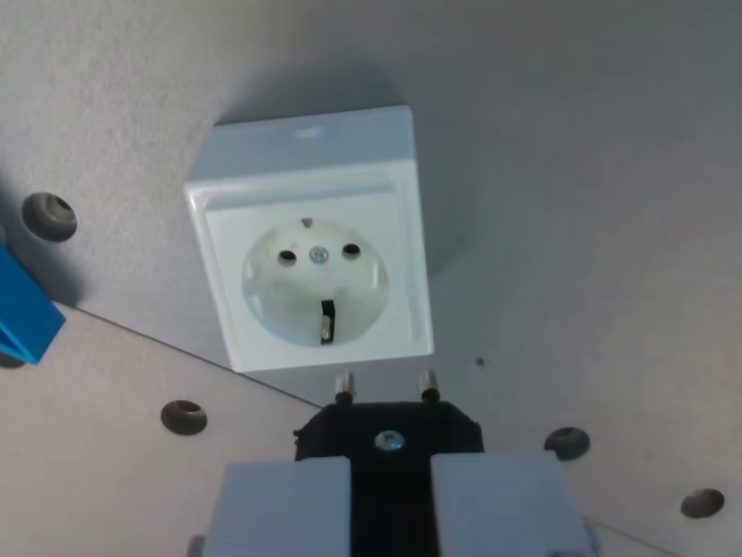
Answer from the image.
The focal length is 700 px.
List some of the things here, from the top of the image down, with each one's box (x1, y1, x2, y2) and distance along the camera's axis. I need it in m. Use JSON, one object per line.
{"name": "white power socket", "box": [186, 107, 434, 372], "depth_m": 0.200}
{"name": "blue plastic part", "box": [0, 246, 65, 364], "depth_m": 0.230}

